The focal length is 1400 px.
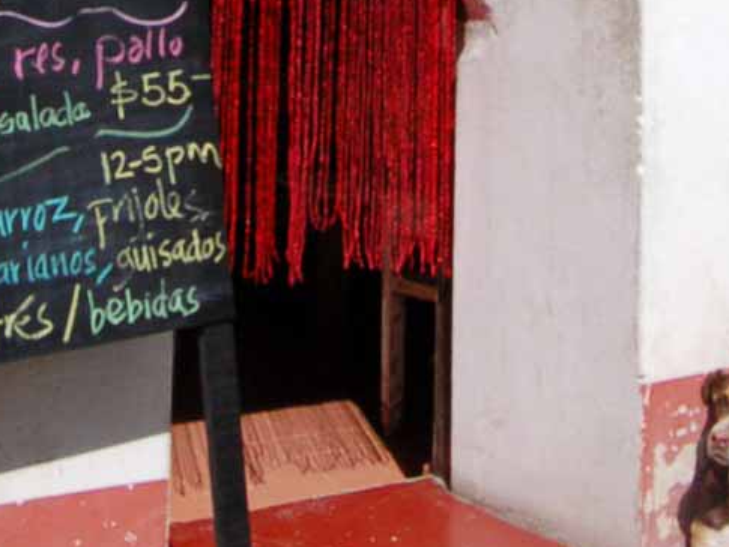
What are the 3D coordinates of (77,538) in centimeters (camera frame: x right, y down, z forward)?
(-67, 62, 331)

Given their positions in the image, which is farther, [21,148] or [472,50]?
[472,50]

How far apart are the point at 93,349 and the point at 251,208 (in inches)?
48.7

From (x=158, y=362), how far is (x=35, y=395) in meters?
0.30

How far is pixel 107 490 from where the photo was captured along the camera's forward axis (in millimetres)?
3334

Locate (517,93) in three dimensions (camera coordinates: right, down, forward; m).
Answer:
(0.51, -0.59, 4.58)

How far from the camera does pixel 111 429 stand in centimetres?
332

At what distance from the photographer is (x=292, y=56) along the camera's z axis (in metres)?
4.38

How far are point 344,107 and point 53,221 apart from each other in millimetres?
1692

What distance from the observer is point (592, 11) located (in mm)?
4295

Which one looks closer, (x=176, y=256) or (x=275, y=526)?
(x=176, y=256)

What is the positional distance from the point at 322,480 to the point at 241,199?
1.20m

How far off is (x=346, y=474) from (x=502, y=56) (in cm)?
163

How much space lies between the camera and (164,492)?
3.41 metres

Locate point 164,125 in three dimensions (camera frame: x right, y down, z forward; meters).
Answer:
(-0.44, -0.33, 3.09)

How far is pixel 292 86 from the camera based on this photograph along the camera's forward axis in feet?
14.4

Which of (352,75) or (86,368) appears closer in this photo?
(86,368)

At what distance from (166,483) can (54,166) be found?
88 centimetres

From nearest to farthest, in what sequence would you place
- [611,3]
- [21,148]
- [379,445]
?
[21,148], [611,3], [379,445]

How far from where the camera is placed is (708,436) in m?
4.00

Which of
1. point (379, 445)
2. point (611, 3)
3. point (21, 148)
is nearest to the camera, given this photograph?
point (21, 148)

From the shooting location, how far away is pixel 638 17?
4.16m

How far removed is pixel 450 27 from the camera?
4.72 m
